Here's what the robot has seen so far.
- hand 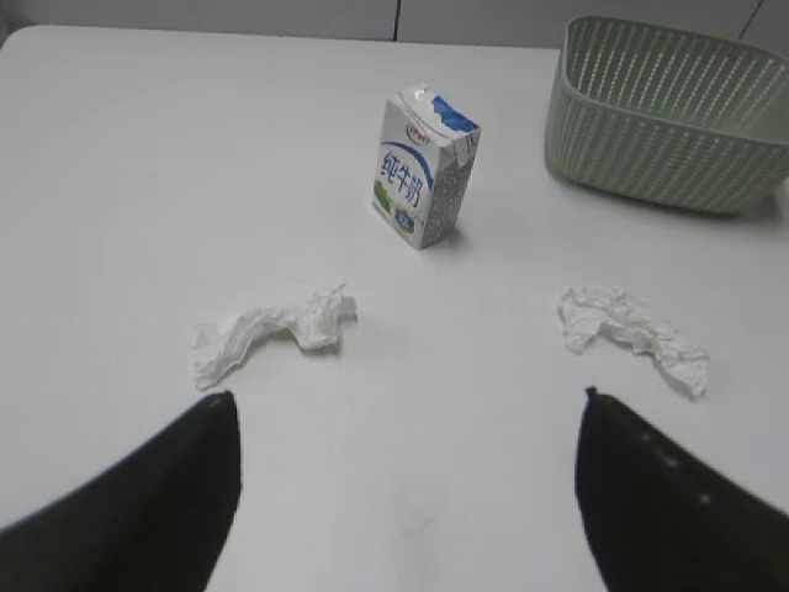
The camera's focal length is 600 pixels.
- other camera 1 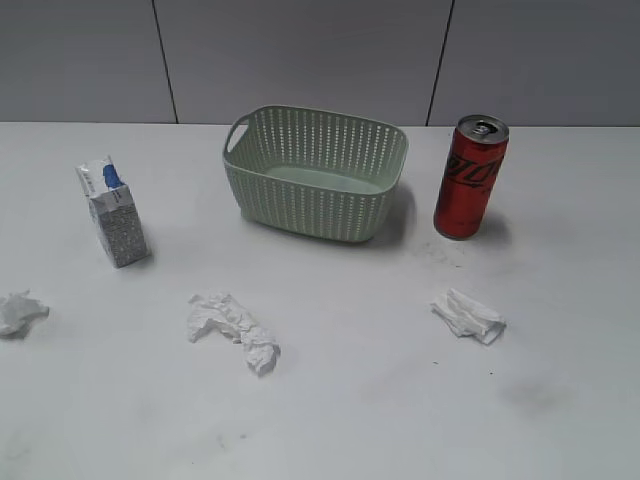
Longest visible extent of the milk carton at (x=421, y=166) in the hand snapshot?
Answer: 4.4 inches
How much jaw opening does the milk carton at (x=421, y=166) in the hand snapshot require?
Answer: 2.7 inches
